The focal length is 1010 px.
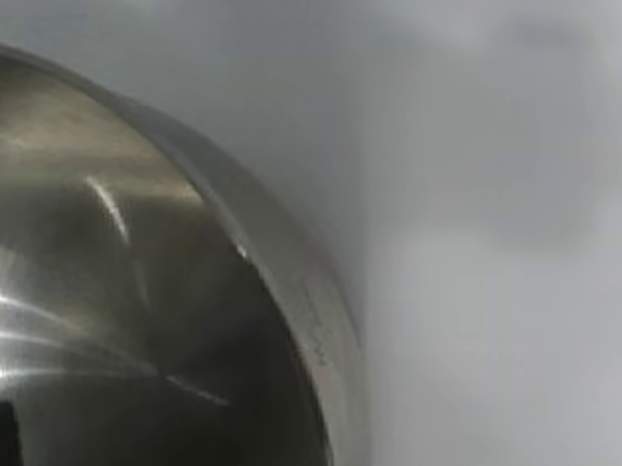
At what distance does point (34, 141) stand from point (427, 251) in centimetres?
11.1

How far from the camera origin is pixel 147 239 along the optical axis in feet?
0.963

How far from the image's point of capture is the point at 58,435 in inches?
11.90

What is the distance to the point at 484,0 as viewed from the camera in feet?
0.869

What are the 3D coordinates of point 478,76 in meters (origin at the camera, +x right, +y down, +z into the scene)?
(0.045, -0.042, 0.267)

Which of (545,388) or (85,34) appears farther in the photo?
(85,34)

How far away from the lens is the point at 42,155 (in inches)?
11.20

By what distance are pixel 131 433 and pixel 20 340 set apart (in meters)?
0.043

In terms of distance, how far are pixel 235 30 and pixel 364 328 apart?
0.308 feet

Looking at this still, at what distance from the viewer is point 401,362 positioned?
0.279 metres

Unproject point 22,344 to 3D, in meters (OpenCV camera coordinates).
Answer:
(-0.085, 0.033, 0.304)

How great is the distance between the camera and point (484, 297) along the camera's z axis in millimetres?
269

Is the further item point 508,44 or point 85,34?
point 85,34

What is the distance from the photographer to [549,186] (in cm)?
26.1

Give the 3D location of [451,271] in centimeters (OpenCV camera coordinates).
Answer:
(3.8, 1.0, 27.2)

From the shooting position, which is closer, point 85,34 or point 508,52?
point 508,52

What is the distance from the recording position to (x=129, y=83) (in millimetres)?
308

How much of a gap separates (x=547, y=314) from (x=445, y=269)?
0.098 feet

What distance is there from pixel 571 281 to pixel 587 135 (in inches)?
1.49

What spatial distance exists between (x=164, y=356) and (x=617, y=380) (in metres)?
0.125

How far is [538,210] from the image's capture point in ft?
0.861
